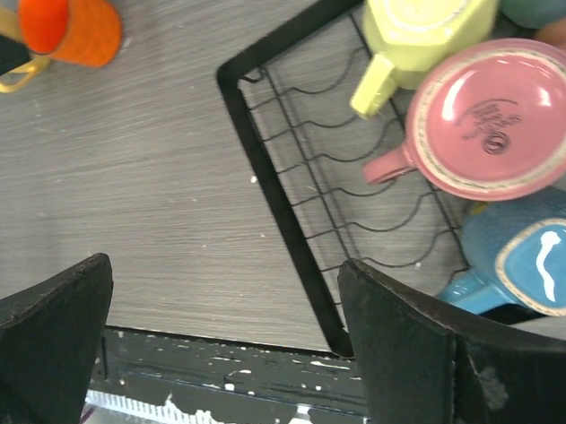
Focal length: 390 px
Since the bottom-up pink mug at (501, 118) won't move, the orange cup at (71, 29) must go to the right in the image to meet it.
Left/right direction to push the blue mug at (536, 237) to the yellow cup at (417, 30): left.
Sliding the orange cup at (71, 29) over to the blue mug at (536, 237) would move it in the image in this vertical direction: down.
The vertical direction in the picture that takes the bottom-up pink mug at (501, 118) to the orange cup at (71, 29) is up.
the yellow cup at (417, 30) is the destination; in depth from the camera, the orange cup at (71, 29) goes closer
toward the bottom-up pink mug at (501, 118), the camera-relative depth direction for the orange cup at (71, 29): closer
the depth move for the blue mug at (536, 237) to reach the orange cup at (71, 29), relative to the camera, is farther
